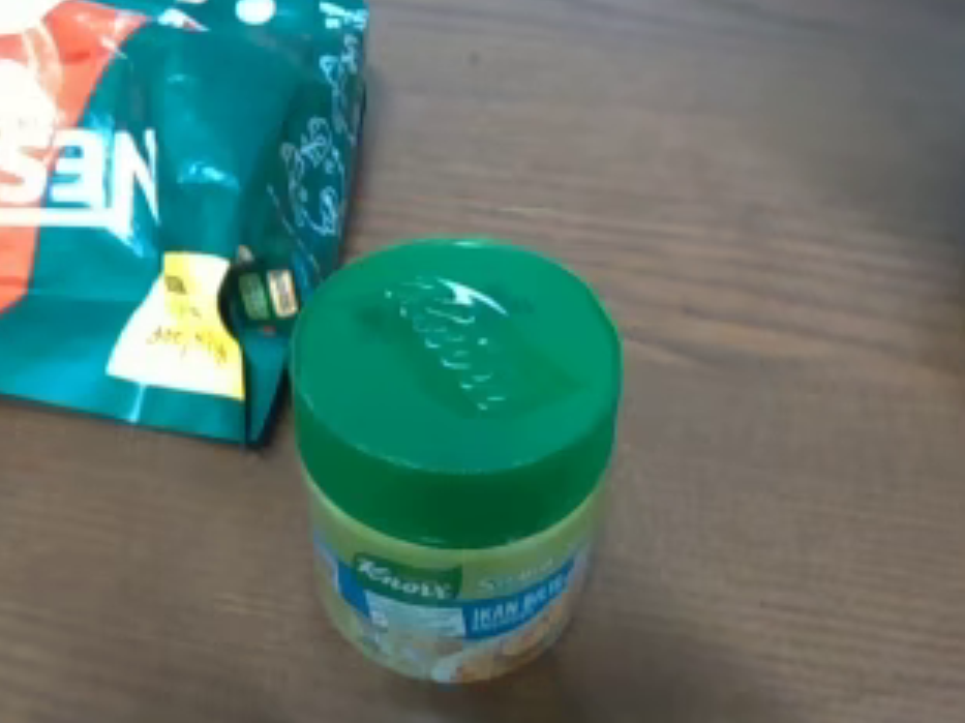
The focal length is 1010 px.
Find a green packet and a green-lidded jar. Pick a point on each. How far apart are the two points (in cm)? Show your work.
Green packet: at (1, 197), depth ~ 29.1 cm
Green-lidded jar: at (457, 339), depth ~ 20.0 cm
Gap in the image plane ~ 13.1 cm
Depth gap = 29.1 - 20.0 = 9.1 cm
Distance = sqrt(gap in the image plane**2 + depth gap**2) = sqrt(13.1**2 + 9.1**2) = 16.0 cm
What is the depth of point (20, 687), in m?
0.24
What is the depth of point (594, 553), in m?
0.26
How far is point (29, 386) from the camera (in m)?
0.29
